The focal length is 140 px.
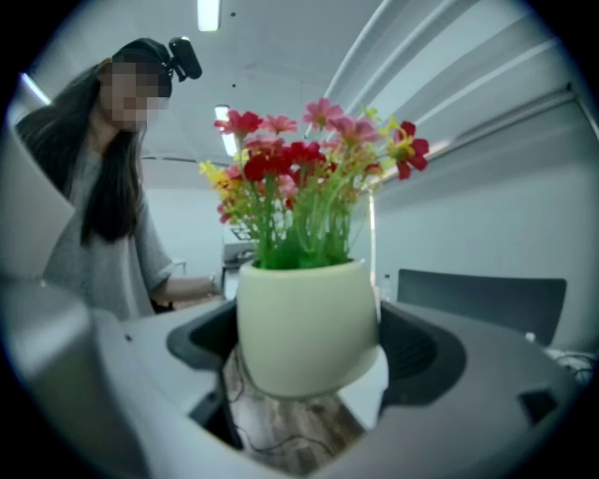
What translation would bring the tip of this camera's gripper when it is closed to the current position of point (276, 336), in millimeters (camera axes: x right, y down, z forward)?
(-5, -3, -45)

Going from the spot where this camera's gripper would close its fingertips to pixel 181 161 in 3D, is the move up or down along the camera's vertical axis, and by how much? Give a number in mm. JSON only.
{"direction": "up", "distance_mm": 2113}

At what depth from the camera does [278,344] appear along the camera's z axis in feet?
0.200

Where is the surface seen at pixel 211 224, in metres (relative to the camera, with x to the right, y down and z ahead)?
(-2.181, -0.315, 3.130)

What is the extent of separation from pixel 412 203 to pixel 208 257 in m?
3.808

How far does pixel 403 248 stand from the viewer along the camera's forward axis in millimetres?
915

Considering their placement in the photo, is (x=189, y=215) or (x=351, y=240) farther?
(x=189, y=215)

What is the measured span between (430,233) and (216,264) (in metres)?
3.787

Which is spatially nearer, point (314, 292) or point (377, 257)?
point (314, 292)

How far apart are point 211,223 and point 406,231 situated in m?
3.735

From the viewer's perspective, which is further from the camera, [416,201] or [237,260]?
[416,201]

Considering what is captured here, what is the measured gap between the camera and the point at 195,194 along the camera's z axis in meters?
3.019

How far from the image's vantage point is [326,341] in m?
0.060

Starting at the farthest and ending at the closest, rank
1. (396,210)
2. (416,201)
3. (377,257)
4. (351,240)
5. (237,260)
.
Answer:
(351,240) > (377,257) > (396,210) > (416,201) > (237,260)

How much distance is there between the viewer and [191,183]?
2995 mm

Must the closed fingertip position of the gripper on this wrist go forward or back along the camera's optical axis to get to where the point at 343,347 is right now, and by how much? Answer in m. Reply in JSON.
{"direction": "back", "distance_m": 0.045}

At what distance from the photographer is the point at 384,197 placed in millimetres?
1100

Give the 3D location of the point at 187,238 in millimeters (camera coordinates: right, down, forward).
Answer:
(-2723, 30, 2870)

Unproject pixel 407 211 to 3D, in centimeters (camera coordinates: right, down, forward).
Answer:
(78.4, -18.4, 88.4)

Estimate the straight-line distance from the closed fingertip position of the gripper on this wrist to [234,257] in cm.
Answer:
14.2

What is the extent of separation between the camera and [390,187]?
102.4cm

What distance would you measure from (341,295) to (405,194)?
3.865 ft

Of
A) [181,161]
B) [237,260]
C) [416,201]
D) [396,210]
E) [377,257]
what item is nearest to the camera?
[237,260]

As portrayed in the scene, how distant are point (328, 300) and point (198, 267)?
150.79 inches

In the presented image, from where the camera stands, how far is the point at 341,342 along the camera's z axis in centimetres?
6.2

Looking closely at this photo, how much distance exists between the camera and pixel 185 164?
294.7cm

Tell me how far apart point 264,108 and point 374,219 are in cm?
193.0
